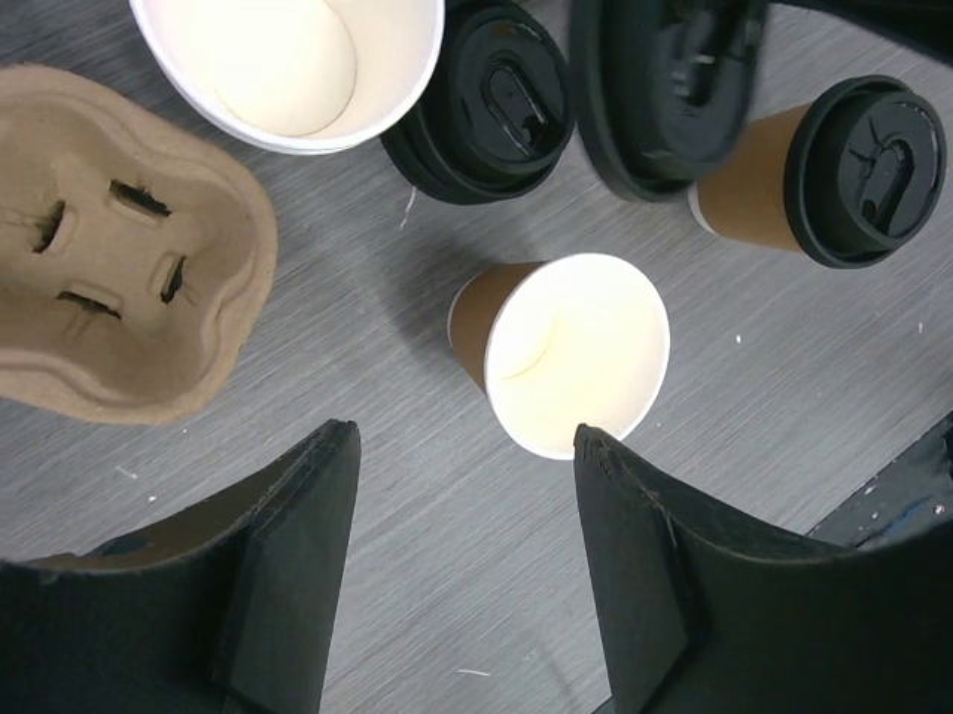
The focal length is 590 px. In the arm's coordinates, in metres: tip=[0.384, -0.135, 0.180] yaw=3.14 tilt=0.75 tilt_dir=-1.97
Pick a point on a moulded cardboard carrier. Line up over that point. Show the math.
Moulded cardboard carrier: at (127, 253)
Going straight down, the gripper lands at: (359, 336)
Offset right in the image ≈ -0.095 m
Offset up in the image ≈ 0.043 m
Image right, in the arm's axes = (cos(yaw), sin(yaw)) = (cos(3.14), sin(3.14)) = (-1.000, 0.002)
Image up, in the arm's axes = (-sin(yaw), cos(yaw)) = (-0.002, -1.000)
Move = offset right × image right + offset up × image up = -0.095 × (-1.000, 0.002) + 0.043 × (-0.002, -1.000) = (0.095, -0.043) m
Target = tip + move = (0.384, -0.135) + (0.095, -0.043) = (0.479, -0.178) m
Distance to move = √(0.095² + (-0.043)²) = 0.104 m
Lined up already (within 0.02 m)? 0.104 ≥ 0.02, so no
